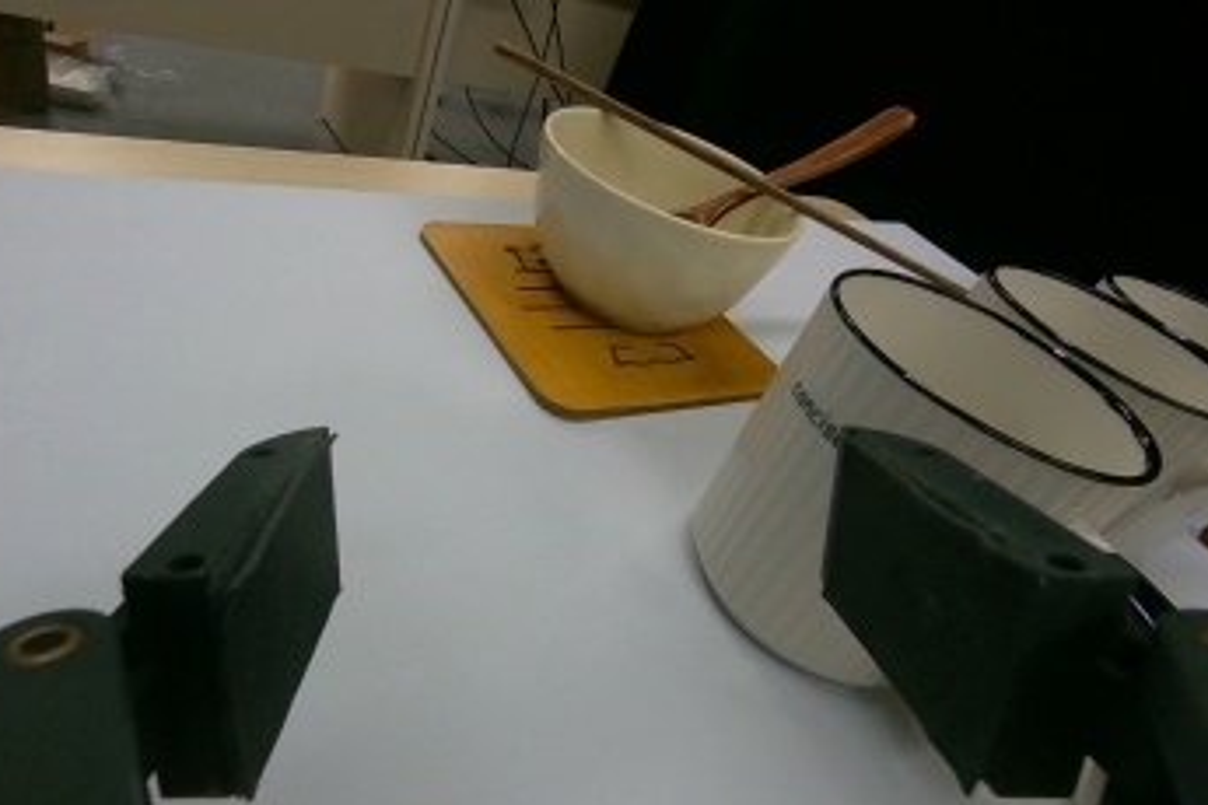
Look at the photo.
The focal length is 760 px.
Input: Please tell me the depth of the chopstick @ (600,99) as seen from the camera.
Output: From the viewpoint of this photo, the chopstick @ (600,99) is 344 mm away.
Input: With the gripper opened to 40 mm, will the cream bowl @ (660,271) fit between the fingers? True or false?
Output: false
Input: Identify the one closer to the camera: the white mug @ (1031,407) or the wooden coaster @ (600,372).
Output: Out of the white mug @ (1031,407) and the wooden coaster @ (600,372), closest to the camera is the white mug.
Input: What is the distance between the camera and the cream bowl @ (660,271)?
Output: From where the picture was taken, the cream bowl @ (660,271) is about 300 mm away.
